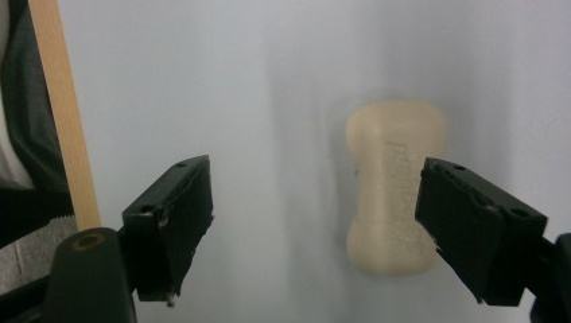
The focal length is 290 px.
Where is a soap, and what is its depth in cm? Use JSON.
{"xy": [393, 154], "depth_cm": 13.6}
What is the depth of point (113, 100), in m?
0.171
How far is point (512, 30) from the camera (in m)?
0.157
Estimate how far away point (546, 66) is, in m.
0.159
